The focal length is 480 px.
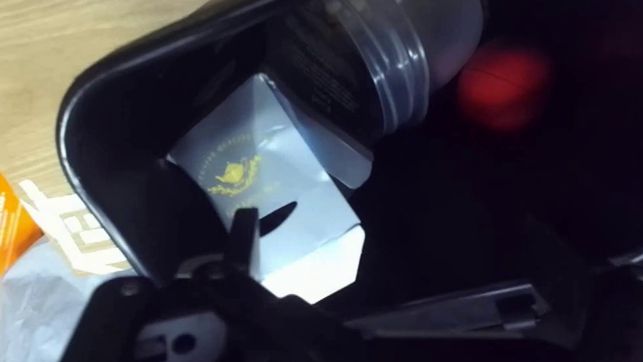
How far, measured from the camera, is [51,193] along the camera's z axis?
0.37 metres

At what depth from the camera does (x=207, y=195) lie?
0.621 ft

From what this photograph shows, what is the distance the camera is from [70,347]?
0.09 metres

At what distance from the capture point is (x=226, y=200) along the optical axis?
7.17 inches

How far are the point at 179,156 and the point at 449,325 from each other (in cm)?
11.6

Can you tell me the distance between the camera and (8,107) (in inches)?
12.97

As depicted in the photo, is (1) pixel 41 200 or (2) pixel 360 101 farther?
(1) pixel 41 200

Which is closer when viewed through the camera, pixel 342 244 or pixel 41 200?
pixel 342 244

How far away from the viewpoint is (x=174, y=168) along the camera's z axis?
0.633 ft

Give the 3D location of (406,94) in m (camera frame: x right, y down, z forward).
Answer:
(0.036, -0.037, 0.204)

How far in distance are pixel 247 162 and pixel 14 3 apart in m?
0.22

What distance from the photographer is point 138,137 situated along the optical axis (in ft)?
0.58

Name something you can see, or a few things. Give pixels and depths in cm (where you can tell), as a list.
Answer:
- box [276,158]: 17.4 cm
- clear plastic jar [449,14]

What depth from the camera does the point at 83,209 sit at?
1.223 ft

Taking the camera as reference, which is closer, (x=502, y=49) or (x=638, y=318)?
(x=638, y=318)

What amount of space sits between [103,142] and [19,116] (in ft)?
0.73

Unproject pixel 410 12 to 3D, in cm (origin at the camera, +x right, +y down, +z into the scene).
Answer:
(3.6, -6.8, 19.5)

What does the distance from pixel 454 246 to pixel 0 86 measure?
1.028 ft
